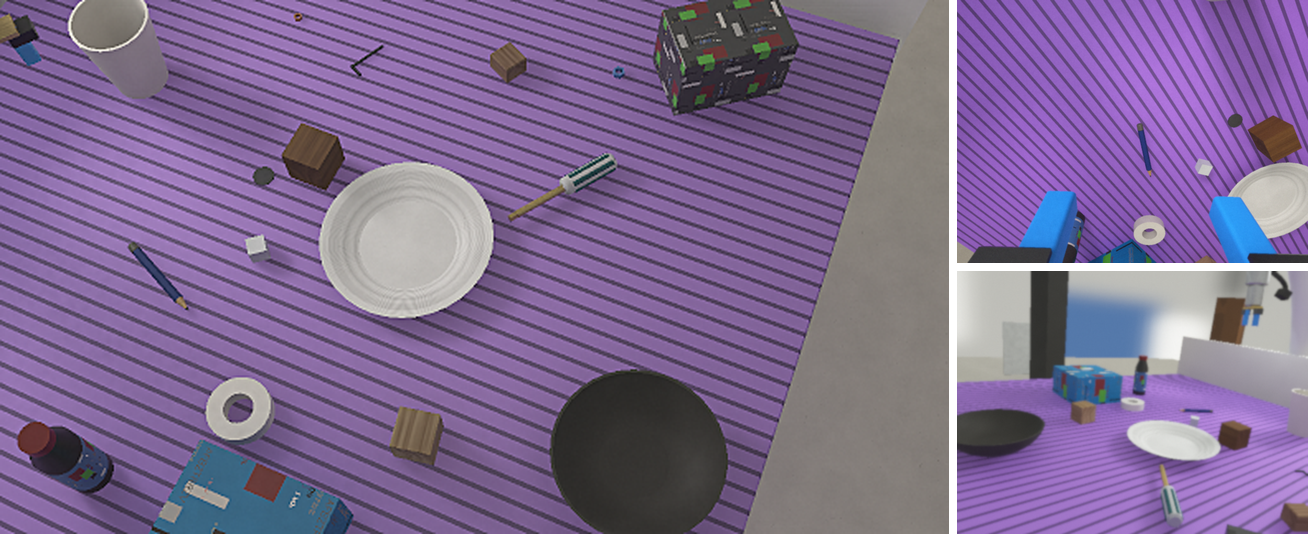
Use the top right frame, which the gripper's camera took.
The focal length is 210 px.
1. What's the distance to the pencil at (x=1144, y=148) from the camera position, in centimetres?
37.8
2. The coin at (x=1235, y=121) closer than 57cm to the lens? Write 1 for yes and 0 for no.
1
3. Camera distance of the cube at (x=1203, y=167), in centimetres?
38.4
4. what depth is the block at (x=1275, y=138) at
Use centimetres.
33.2
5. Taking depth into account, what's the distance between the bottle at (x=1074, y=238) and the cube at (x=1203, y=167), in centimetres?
27.2
